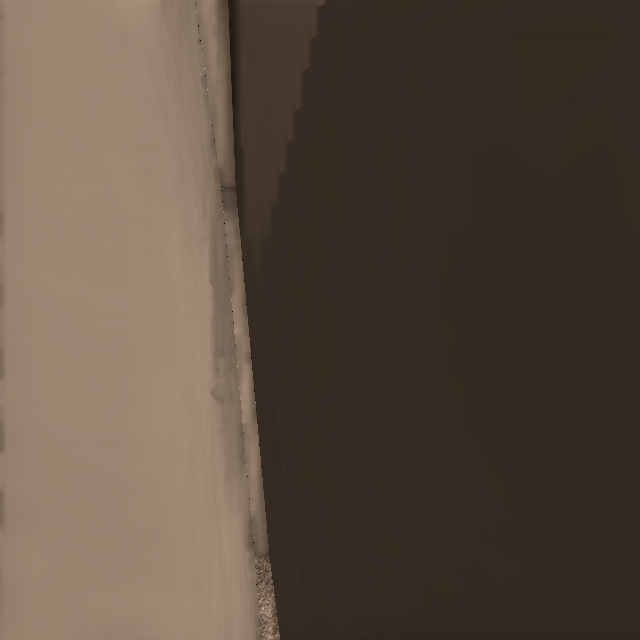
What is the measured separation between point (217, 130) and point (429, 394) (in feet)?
5.705

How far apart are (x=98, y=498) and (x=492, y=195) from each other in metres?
0.139

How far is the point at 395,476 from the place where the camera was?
10.4 cm

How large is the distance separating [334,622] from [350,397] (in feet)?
0.715

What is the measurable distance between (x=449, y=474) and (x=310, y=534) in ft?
0.942

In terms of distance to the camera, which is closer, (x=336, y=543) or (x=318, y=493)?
(x=336, y=543)

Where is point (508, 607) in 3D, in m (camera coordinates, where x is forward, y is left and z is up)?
(0.060, -0.042, -0.064)

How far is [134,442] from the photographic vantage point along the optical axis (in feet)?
0.392

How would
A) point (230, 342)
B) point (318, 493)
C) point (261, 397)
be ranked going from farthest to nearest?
1. point (230, 342)
2. point (261, 397)
3. point (318, 493)

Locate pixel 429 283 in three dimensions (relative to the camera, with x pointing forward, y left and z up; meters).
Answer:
(0.076, -0.030, 0.010)

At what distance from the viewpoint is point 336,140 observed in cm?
13.0

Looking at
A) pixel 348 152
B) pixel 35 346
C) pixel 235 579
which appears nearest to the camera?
pixel 35 346

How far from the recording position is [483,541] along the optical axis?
6.6cm

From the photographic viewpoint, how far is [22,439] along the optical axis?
2.41 inches

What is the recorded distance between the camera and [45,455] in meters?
0.067

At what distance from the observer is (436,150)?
6.9cm

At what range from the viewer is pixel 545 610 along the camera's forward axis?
0.052 m

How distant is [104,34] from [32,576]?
0.670ft

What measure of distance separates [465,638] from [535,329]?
89 millimetres

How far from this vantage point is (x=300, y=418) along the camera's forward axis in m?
0.286

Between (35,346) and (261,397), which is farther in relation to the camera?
(261,397)

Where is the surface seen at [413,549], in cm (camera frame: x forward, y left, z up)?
(9.6, -3.3, -8.1)

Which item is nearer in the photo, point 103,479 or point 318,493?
point 103,479
